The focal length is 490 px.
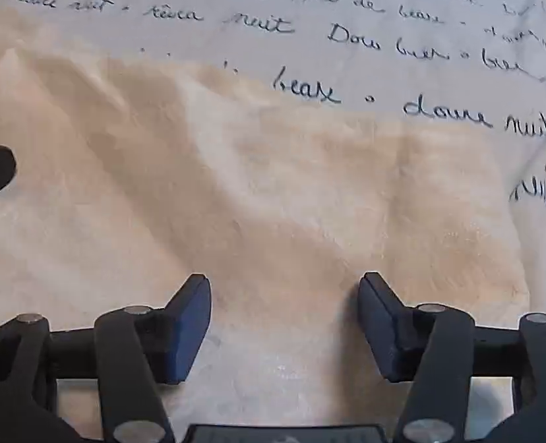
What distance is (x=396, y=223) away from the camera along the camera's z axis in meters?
0.17

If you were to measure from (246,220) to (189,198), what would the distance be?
23 mm

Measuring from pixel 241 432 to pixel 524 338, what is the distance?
0.181 feet

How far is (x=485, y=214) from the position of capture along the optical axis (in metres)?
0.17

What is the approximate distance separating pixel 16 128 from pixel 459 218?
177 mm

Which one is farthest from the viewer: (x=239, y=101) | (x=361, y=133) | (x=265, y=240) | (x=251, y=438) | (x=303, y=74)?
(x=303, y=74)

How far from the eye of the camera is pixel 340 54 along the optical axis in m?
0.28

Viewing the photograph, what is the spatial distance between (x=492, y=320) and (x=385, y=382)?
40 mm

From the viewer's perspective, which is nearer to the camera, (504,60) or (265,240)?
(265,240)

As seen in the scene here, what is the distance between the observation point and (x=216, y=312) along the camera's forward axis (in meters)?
0.15

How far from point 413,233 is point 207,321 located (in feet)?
0.24

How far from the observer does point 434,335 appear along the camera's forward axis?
3.43 inches

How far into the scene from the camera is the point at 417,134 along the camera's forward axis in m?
0.18

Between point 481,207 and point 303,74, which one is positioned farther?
point 303,74

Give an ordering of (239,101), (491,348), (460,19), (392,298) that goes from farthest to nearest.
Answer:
(460,19) → (239,101) → (392,298) → (491,348)

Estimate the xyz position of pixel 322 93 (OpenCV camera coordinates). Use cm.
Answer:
(2.6, -6.7, 25.2)

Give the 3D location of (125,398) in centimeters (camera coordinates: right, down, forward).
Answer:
(-2.2, 2.7, 6.8)

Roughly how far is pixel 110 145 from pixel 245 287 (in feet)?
0.27

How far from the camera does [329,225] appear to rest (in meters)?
0.17

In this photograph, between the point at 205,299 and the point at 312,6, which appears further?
the point at 312,6

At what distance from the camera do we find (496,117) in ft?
0.81

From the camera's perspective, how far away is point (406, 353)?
0.307 feet

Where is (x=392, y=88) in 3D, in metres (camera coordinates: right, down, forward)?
(0.066, -0.073, 0.260)
